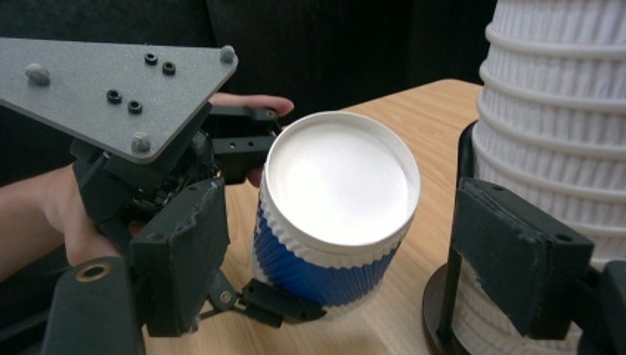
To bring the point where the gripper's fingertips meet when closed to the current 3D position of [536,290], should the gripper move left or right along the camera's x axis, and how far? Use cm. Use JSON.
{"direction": "right", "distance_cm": 3.5}

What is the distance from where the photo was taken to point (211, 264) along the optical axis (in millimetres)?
79

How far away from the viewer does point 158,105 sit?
0.106 m

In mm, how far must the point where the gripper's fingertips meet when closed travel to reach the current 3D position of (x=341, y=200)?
26

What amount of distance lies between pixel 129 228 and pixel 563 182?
0.570 feet

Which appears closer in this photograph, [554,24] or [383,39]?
[554,24]

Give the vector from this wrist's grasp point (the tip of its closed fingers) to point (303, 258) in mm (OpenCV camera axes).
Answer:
(-13, 27, 20)

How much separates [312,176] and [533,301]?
3.68 inches

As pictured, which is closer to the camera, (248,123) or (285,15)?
(248,123)

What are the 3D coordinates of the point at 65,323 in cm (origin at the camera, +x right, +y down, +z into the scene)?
(-3.7, 2.2, 4.7)

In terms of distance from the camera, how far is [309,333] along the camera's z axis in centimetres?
21.6

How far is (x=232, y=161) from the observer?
17.8 centimetres

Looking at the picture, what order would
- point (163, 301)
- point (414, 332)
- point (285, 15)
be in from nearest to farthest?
point (163, 301)
point (414, 332)
point (285, 15)

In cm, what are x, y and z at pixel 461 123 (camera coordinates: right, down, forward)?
(21.1, -7.6, 45.4)

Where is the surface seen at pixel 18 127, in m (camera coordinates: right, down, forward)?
(-0.820, -0.136, 0.889)

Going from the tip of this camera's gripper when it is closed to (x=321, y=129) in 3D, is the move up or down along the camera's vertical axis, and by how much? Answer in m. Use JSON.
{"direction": "up", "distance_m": 0.029}

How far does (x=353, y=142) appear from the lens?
153 mm

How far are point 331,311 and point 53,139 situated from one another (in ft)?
3.687

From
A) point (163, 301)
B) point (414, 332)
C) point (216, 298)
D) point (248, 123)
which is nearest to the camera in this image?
point (163, 301)

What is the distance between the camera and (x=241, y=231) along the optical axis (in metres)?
0.316

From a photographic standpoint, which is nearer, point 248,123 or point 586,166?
point 586,166

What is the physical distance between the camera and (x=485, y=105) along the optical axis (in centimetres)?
13.0

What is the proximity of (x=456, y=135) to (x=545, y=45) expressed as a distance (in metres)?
0.354

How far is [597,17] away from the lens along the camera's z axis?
0.086 metres

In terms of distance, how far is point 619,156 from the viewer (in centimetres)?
9.6

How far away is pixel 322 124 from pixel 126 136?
85 millimetres

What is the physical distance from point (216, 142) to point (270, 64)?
1.097m
